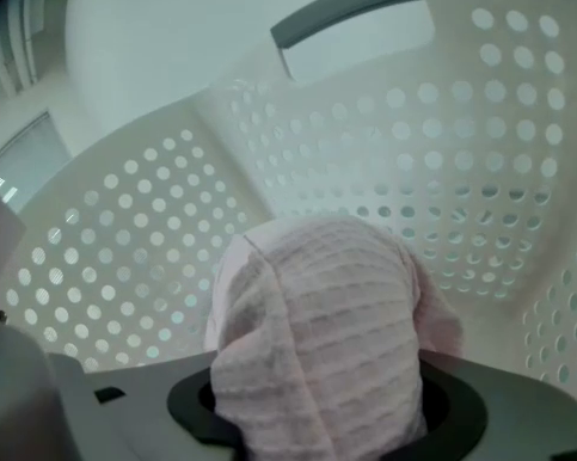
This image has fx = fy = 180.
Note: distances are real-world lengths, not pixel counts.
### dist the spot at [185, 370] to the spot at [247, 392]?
About 3.1 centimetres.

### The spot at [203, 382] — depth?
About 5.7 centimetres.

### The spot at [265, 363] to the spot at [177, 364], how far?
About 4.6 centimetres.

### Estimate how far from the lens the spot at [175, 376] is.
About 5.8 centimetres.

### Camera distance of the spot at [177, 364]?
About 6.5 centimetres.

